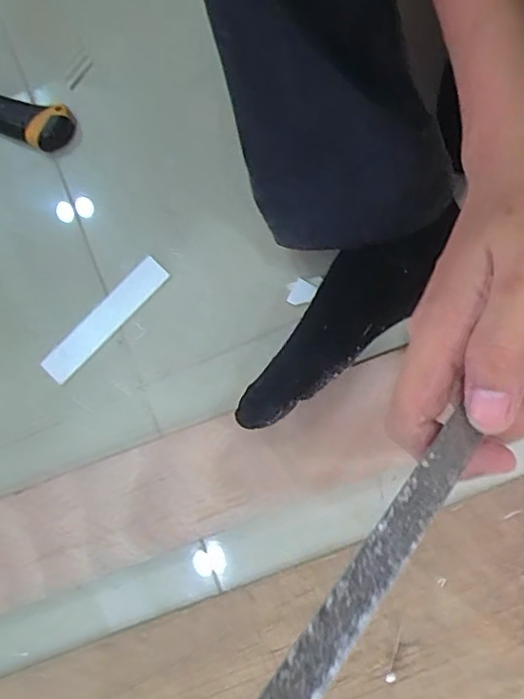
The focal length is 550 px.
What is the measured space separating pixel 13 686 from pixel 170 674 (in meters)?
0.115

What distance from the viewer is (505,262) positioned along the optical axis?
17.8 cm

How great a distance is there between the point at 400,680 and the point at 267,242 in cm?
34.3

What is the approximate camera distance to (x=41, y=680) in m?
0.407

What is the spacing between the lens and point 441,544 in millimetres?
407

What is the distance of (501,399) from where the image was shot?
18.0 centimetres

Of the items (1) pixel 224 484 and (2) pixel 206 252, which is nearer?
(1) pixel 224 484

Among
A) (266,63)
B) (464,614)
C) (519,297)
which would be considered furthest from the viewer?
(464,614)

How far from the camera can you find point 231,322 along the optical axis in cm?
45.3

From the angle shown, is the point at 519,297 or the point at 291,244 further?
the point at 291,244

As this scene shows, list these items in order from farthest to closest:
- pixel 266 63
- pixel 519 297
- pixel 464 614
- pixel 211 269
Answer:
pixel 211 269 → pixel 464 614 → pixel 266 63 → pixel 519 297

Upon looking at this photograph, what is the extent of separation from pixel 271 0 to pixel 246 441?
288 millimetres

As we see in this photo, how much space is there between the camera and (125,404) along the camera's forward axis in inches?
17.66

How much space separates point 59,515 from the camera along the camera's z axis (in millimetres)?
420

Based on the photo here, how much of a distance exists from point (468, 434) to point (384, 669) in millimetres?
292

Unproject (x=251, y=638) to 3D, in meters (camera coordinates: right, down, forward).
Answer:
(-0.007, 0.214, 0.409)

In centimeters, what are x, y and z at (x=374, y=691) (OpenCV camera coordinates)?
(8.1, 24.6, 39.6)

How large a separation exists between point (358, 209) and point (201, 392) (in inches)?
7.50

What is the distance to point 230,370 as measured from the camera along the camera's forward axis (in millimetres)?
447

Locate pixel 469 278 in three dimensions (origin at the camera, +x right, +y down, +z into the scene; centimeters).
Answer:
(7.1, -2.4, 18.9)

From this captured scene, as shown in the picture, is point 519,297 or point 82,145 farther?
point 82,145

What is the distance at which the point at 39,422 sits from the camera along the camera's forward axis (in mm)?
456

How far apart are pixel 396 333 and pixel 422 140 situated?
0.146m
